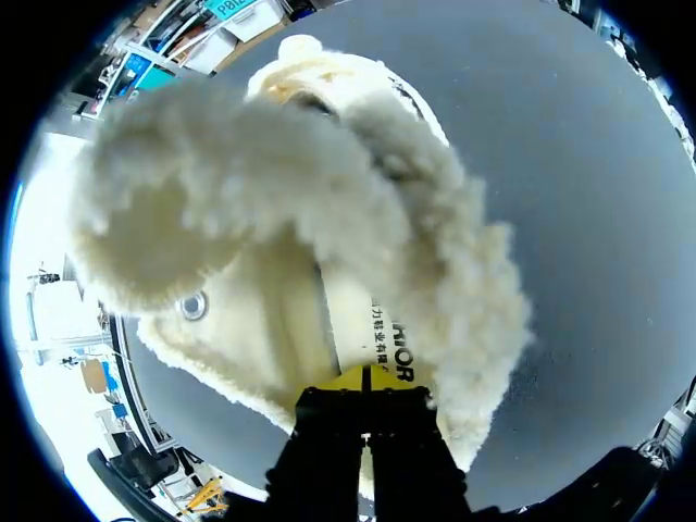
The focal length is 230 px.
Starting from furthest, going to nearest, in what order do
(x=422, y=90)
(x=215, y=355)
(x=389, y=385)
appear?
(x=422, y=90) > (x=389, y=385) > (x=215, y=355)

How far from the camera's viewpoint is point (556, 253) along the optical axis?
0.313 feet

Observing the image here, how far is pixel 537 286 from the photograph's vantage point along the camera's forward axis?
9.9cm

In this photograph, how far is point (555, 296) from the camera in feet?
0.312

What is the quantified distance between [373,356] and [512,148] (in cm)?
14.5

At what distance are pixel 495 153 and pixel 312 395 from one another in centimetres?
15.5

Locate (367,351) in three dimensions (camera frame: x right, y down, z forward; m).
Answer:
(0.002, 0.033, 0.098)

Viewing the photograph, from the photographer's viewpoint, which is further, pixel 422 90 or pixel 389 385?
pixel 422 90

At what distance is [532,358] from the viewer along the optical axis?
9.8 cm

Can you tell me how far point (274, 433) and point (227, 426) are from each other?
0.247 ft

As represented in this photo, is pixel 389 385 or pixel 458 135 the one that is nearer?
pixel 389 385

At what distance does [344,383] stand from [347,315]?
3.1 cm

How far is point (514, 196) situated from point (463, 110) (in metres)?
0.069

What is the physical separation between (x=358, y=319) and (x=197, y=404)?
25.6 cm

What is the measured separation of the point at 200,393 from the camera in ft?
0.609

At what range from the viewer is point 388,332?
9.6cm

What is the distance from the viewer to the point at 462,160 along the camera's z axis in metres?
0.113

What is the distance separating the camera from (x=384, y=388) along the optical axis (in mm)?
77

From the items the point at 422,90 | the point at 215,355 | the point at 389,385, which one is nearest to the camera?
the point at 215,355

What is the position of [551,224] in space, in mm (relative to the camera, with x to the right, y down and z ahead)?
(109, -30, 96)

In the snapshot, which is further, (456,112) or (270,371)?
(456,112)

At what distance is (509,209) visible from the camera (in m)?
0.105

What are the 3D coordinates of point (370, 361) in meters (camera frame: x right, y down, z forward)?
(0.003, 0.038, 0.097)
